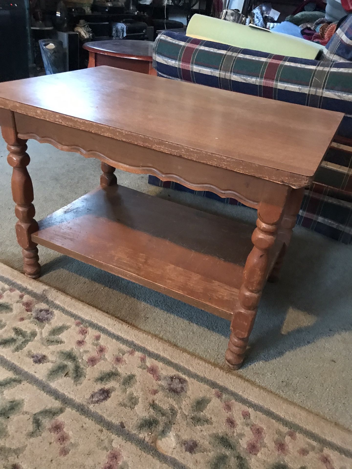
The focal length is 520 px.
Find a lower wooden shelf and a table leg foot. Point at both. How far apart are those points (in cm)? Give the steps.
Lower wooden shelf: at (154, 245), depth ≈ 146.4 cm
Table leg foot: at (235, 352), depth ≈ 129.3 cm
Difference across the image ≈ 33.6 cm
Depth difference = 146.4 - 129.3 = 17.1 cm
Total distance = √(difference across the image² + depth difference²) = √(33.6² + 17.1²) = 37.7 cm
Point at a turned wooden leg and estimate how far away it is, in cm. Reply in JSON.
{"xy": [254, 278], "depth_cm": 120.2}
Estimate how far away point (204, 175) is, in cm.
116.1
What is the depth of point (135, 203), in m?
1.641
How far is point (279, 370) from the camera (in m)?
1.334
